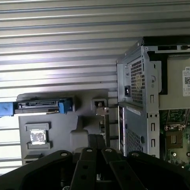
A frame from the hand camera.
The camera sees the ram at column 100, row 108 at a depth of 25.6 cm.
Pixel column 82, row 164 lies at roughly 9.3 cm from the camera.
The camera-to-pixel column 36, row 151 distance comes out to 36.0 cm.
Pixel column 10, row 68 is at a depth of 36.1 cm.
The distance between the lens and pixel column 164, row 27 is 38.5 cm.
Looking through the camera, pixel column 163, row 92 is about 21.8 cm away.
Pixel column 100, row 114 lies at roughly 25.5 cm from the camera.
